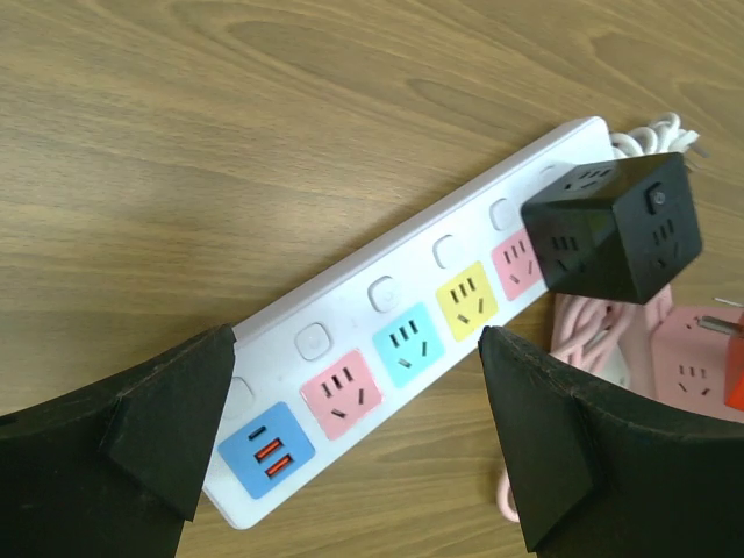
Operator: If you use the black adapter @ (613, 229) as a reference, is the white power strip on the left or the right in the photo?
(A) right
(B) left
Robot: (B)
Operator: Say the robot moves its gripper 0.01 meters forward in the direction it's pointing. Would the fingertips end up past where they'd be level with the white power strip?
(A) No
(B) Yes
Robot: (A)
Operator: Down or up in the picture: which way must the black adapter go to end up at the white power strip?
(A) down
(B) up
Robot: (A)
